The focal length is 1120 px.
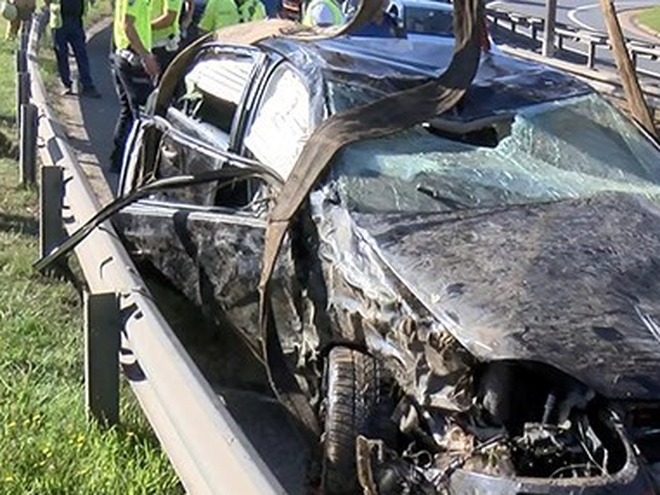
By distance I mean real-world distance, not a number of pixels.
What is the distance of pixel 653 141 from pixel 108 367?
265cm

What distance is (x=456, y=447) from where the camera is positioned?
3.17 meters

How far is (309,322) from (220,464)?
1.13 metres

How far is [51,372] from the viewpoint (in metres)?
4.94

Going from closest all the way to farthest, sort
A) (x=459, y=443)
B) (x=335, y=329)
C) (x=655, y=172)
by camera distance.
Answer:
(x=459, y=443) → (x=335, y=329) → (x=655, y=172)

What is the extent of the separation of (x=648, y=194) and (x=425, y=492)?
1.90 meters

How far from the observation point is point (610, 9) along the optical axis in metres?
6.20

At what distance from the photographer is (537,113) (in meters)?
4.84

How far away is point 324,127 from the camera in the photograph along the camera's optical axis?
14.1 ft

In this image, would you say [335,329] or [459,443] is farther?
[335,329]

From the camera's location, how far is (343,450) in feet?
11.6

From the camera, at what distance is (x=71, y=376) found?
4.91 meters

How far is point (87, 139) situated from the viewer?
10230 mm

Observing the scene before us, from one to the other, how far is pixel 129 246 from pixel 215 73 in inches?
39.3

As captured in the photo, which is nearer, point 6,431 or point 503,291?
point 503,291

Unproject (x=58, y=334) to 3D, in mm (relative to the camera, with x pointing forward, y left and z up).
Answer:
(5411, 1276, -409)

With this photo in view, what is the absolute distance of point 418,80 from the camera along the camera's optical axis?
16.1ft

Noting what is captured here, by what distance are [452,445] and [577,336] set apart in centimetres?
47

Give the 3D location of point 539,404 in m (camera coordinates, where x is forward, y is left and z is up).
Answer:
(3.17, -0.60, -0.45)

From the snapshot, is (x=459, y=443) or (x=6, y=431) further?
(x=6, y=431)

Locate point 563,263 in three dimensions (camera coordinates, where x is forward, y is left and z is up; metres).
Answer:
(3.58, -0.76, -0.05)

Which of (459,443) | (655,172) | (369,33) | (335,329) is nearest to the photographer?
(459,443)

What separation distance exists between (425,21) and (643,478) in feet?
41.0
